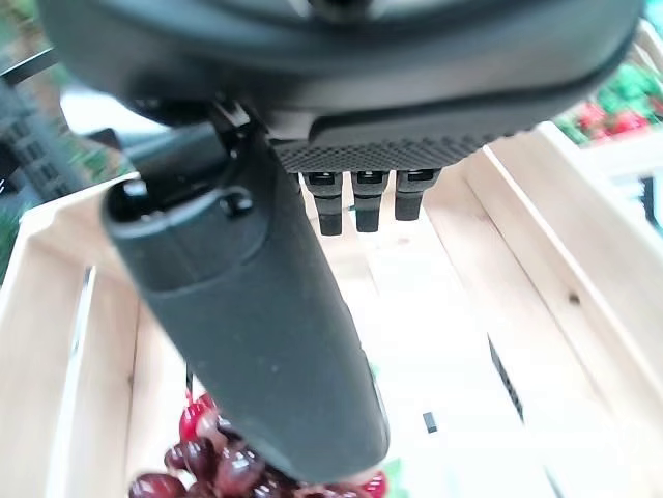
Answer this for the image: pixel <130, 248> closer to the camera than pixel <293, 474>?
yes
Find the depth of pixel <424, 241>. Round it. Write numbers in words.
twenty-nine centimetres
Guess how far pixel <299, 339> is from the lens. Round it. Write numbers in words.
seven centimetres
How far away from the viewer does pixel <312, 129> sit? Round it. Write numbers in words.
six centimetres
Which of pixel <275, 295> and pixel <563, 447> is at the greater distance from the camera?
pixel <563, 447>
Measure the straight-line distance from pixel <563, 447> to pixel <130, 248>. Round it. Write numbers in words.
twenty-five centimetres
